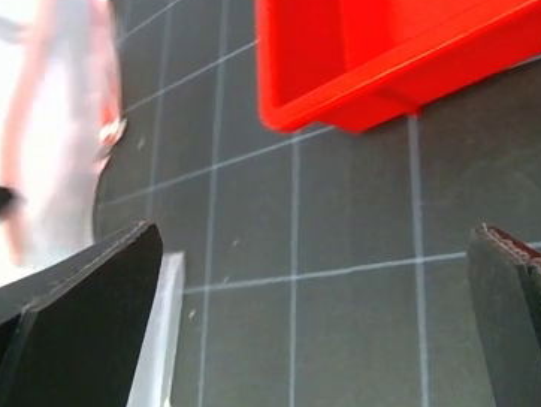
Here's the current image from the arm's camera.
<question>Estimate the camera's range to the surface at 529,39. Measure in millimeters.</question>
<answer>approx. 294 millimeters</answer>
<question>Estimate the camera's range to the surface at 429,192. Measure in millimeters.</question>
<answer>approx. 358 millimeters</answer>
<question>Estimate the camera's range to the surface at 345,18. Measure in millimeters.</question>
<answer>approx. 435 millimeters</answer>
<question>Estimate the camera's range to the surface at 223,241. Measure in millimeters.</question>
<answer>approx. 502 millimeters</answer>
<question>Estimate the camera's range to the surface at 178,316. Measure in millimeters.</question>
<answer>approx. 528 millimeters</answer>
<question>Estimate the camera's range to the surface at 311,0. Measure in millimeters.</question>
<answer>approx. 418 millimeters</answer>
